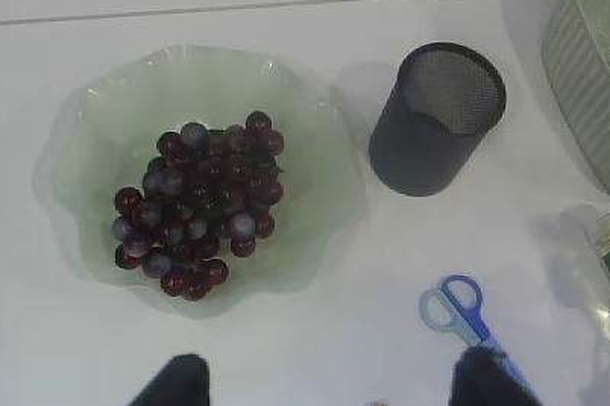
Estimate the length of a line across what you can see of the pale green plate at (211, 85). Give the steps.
Real size ≈ 21.2 cm
Opposite edges: (72, 215), (347, 135)
Size in the image = √((347 - 72)² + (215 - 135)²) = 286 px
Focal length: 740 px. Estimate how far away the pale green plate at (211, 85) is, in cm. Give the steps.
Distance = focal length × real size / size in the image = 740 × 21.2 / 286 = 54.9 cm
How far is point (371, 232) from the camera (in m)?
0.607
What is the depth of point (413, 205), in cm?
62.4
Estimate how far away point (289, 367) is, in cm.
54.8
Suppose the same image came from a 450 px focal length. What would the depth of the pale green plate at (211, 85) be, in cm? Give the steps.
Distance = focal length × real size / size in the image = 450 × 21.2 / 286 = 33.4 cm
